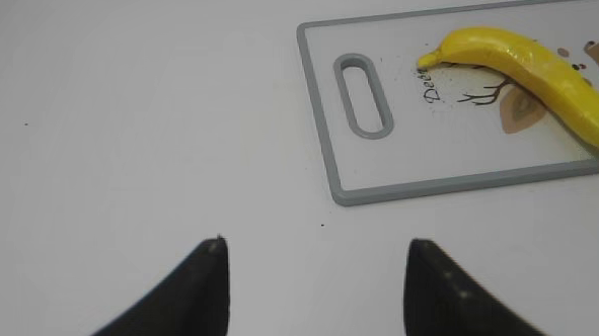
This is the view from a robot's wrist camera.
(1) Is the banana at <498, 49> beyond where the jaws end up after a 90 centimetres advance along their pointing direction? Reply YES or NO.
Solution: NO
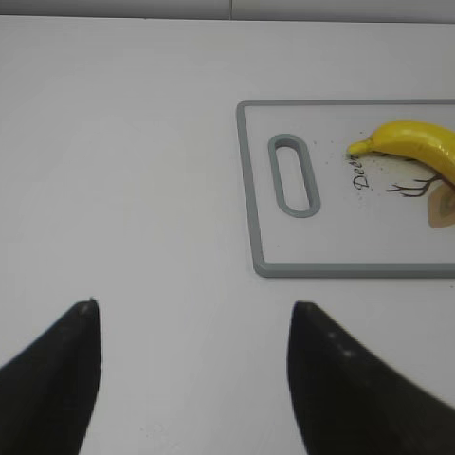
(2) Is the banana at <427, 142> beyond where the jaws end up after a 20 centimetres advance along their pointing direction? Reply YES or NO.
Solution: YES
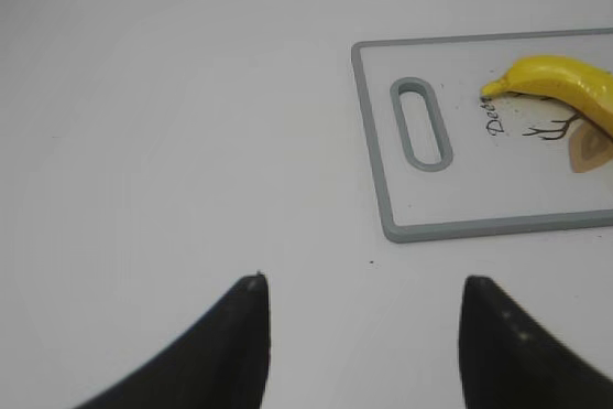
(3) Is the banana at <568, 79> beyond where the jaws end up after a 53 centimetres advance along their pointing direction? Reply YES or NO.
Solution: NO
